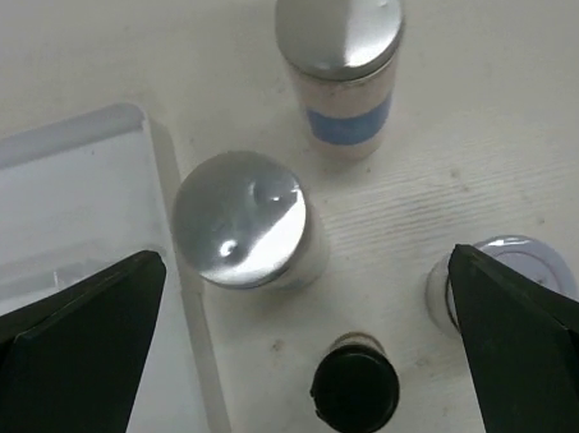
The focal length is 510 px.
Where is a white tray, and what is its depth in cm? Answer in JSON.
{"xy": [22, 215], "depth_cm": 37.0}
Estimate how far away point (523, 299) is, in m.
0.10
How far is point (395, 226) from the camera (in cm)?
35.3
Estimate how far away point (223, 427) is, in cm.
33.1
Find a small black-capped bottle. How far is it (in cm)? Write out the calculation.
Location: (354, 388)
Endpoints: (318, 366), (396, 405)
Apparent span = √((396 - 318)² + (405 - 366)²) = 87 px
True span ≈ 4.0 cm
Depth = focal length × true span / apparent span = 510 × 4.0 / 87 = 23.4 cm
